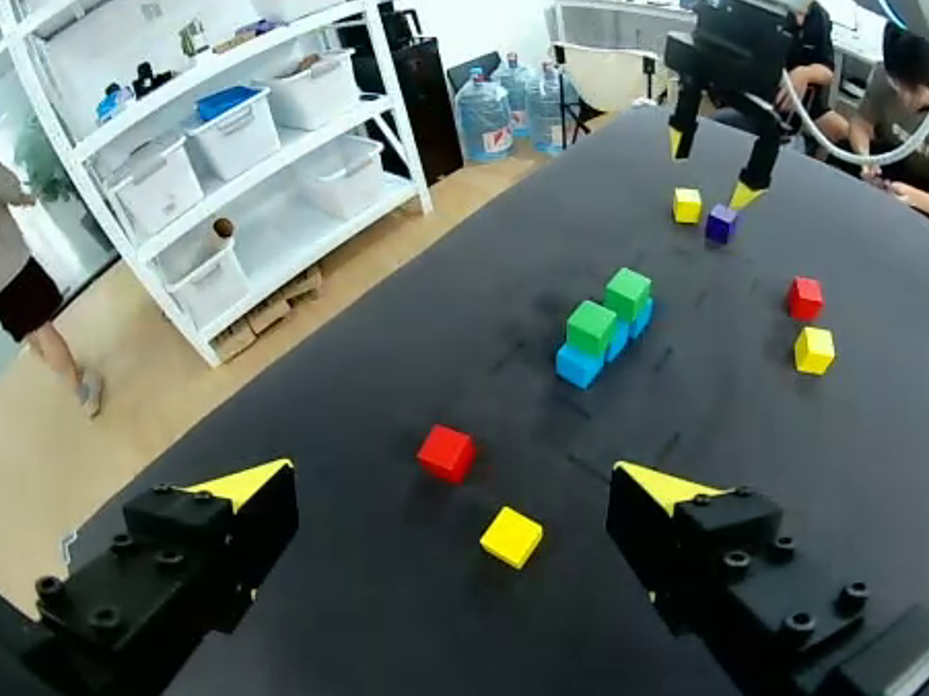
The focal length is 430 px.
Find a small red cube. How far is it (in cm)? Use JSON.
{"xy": [445, 454], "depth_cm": 30.4}
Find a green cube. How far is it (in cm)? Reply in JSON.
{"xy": [588, 322], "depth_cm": 32.5}
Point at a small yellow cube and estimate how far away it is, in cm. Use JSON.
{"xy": [689, 206], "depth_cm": 45.2}
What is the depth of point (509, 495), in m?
0.302
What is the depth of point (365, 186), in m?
1.655
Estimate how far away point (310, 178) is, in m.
1.615
